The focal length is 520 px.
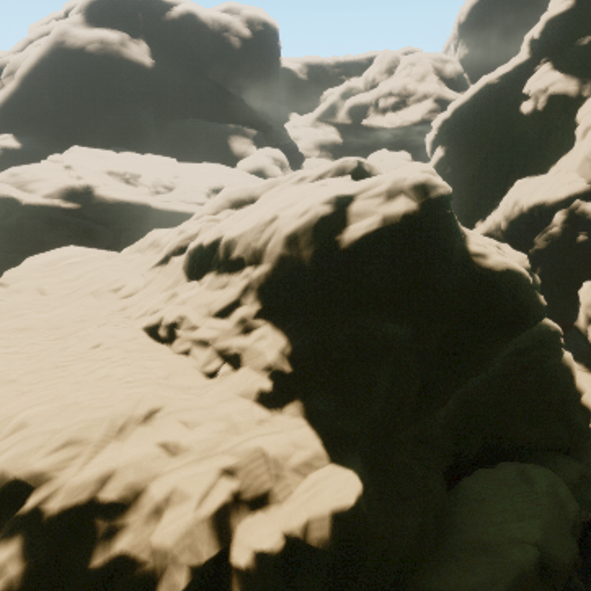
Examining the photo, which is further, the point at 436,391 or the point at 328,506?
the point at 436,391

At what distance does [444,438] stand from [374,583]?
7.82m

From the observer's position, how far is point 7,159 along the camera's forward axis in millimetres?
69057

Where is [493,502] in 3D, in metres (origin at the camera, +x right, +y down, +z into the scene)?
(5.70, 5.90, 14.32)

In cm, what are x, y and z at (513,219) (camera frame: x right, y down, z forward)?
(1525, -527, 3515)

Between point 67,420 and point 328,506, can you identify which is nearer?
point 328,506

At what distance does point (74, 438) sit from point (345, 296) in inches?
258

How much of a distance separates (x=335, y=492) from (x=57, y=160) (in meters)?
50.4

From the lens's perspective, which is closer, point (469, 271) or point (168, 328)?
point (469, 271)

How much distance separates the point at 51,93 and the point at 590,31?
6938cm

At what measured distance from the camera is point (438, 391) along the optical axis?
14.1 meters

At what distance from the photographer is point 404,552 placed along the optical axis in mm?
11288

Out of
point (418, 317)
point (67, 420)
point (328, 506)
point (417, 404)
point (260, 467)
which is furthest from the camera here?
point (417, 404)

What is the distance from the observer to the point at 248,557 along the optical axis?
929 centimetres

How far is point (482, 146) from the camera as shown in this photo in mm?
41944

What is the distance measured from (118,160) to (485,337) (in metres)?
51.6

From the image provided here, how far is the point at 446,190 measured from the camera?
487 inches

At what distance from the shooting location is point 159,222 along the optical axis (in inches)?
1930

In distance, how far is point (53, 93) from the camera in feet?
254

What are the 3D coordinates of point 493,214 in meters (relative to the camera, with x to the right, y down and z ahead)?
(14.70, -5.93, 37.33)

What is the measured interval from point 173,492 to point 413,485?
20.5ft

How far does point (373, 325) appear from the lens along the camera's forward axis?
12107 millimetres

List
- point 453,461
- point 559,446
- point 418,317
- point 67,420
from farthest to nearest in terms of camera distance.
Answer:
point 559,446 → point 453,461 → point 418,317 → point 67,420
